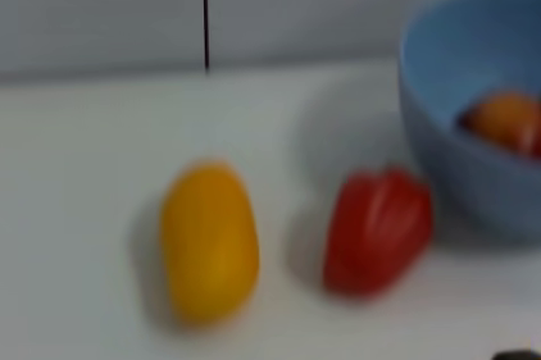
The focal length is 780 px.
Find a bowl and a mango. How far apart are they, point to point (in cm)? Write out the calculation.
Bowl: at (490, 182), depth ≈ 42.0 cm
Mango: at (209, 242), depth ≈ 42.4 cm
Gap across the image ≈ 15.4 cm
Depth gap = 42.4 - 42.0 = 0.4 cm
Total distance = √(gap across the image² + depth gap²) = √(15.4² + 0.4²) = 15.4 cm
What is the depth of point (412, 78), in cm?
49.1
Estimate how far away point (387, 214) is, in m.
0.432
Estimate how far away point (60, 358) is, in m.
0.435
